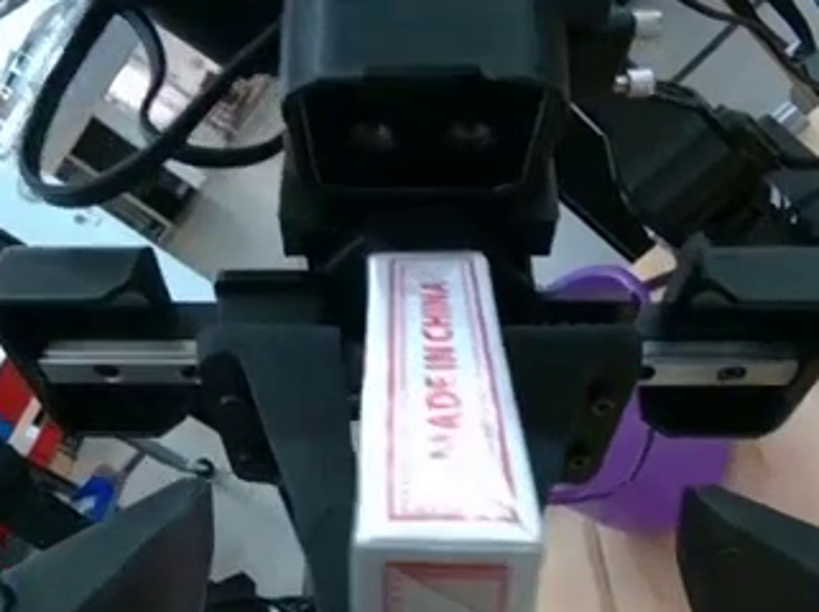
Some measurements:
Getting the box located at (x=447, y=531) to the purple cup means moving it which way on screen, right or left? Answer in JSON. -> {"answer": "right"}
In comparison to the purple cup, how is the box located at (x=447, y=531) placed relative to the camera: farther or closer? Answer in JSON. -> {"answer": "closer"}
